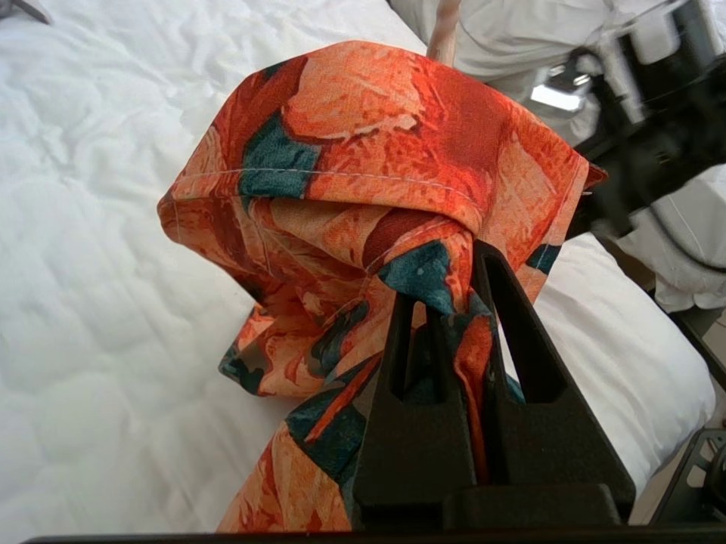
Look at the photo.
Q: How far away does the point at <23, 386> sit from the point where this was shot? Give it in cm.
A: 39.7
Q: Which is closer to where the photo was taken from, the point at <172, 505> or the point at <155, 116>?
A: point at <172, 505>
Q: what is distance between the point at <661, 279> and the point at <640, 448>
Give it in cm.
A: 86.7
Q: Report the depth value at the point at <607, 344>. Give it in cm.
A: 58.4
Q: Depth of the point at <49, 344> from the viewer? Give it in cm.
A: 41.8
Q: Camera distance of the point at <640, 448>? Give it in cm.
A: 53.3
